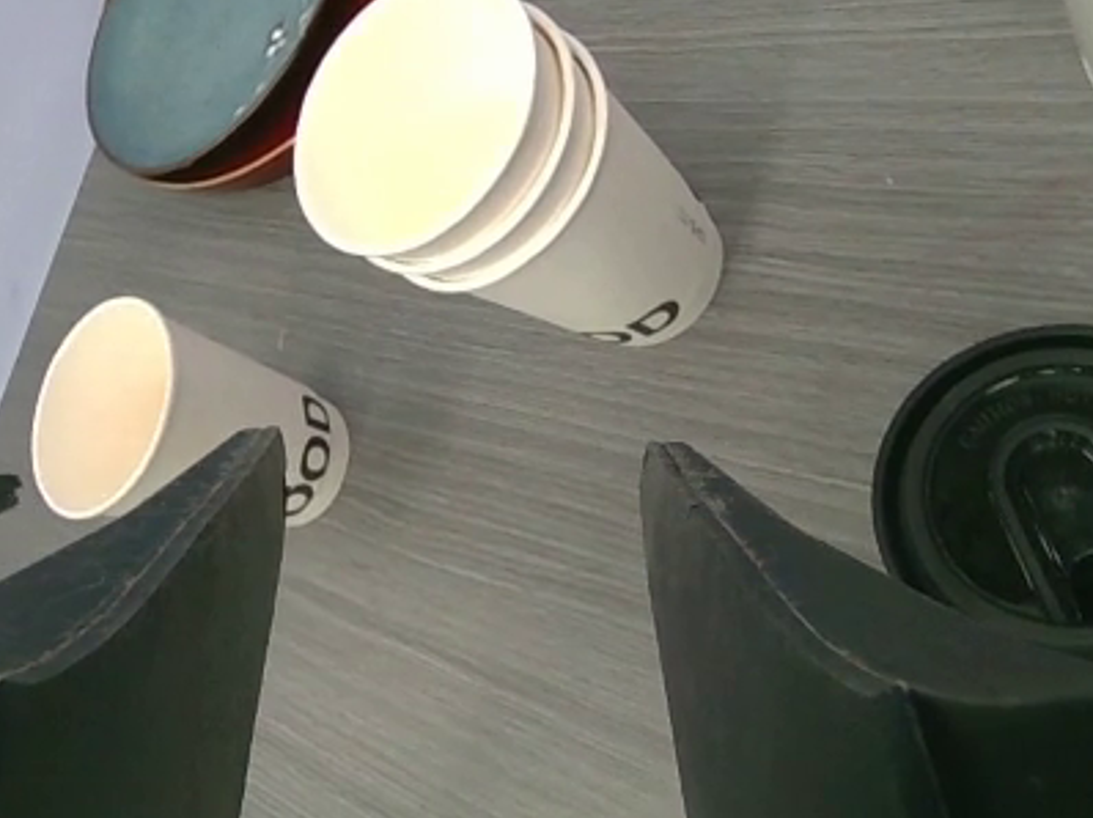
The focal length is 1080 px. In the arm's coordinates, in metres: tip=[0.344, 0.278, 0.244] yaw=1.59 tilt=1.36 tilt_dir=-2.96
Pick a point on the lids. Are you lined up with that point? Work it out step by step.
Lids: at (1083, 495)
Spot straight below the gripper: (929, 661)
Gap right in the picture ≈ 0.056 m
Gap up in the picture ≈ 0.025 m
Picture right, in the arm's axes = (cos(yaw), sin(yaw)) = (cos(1.59), sin(1.59)) = (-0.019, 1.000)
Picture up, in the arm's axes = (-sin(yaw), cos(yaw)) = (-1.000, -0.019)
Move = gap right × picture right + gap up × picture up = 0.056 × (-0.019, 1.000) + 0.025 × (-1.000, -0.019) = (-0.026, 0.056) m
Goal = tip + move = (0.344, 0.278) + (-0.026, 0.056) = (0.318, 0.334) m
Length of the move = √((-0.026)² + 0.056²) = 0.062 m
Lined up (within 0.02 m)? 0.062 ≥ 0.02, so no
